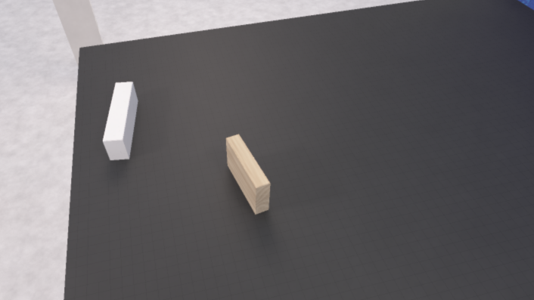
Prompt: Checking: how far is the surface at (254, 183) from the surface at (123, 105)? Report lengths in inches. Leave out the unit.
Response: 9.8

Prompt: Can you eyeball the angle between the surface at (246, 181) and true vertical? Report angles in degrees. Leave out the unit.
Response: 0

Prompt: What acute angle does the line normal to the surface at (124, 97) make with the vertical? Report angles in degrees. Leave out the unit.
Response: 0

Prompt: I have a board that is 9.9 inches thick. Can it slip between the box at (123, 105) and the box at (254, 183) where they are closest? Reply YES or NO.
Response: NO

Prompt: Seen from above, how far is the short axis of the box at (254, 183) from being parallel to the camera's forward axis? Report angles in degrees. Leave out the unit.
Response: 64

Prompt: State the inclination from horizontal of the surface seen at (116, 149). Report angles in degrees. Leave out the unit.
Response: 90

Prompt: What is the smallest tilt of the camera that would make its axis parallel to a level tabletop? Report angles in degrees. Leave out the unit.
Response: 45

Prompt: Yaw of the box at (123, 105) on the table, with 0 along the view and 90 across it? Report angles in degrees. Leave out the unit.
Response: 9

